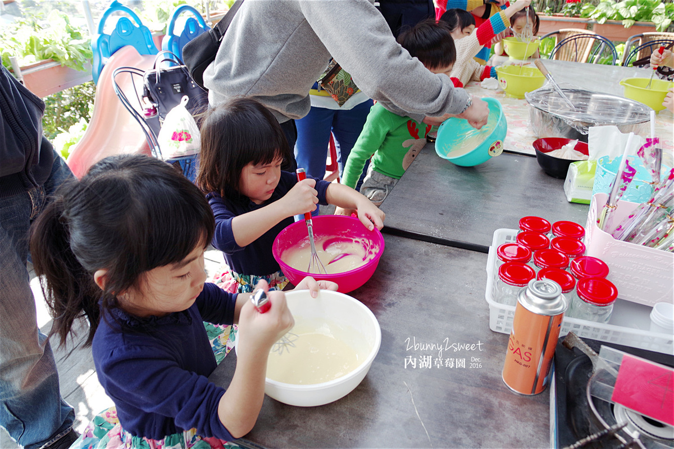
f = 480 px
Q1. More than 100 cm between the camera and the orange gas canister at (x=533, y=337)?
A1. No.

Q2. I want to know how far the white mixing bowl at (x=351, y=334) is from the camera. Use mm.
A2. Approximately 855 mm.

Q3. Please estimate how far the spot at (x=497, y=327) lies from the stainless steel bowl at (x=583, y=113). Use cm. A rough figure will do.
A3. Approximately 106 cm.

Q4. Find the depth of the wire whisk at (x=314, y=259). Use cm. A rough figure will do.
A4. Approximately 110 cm.

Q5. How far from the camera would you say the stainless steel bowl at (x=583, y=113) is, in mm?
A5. Approximately 1574 mm.

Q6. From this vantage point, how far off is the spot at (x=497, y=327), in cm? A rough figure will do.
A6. Approximately 84 cm.

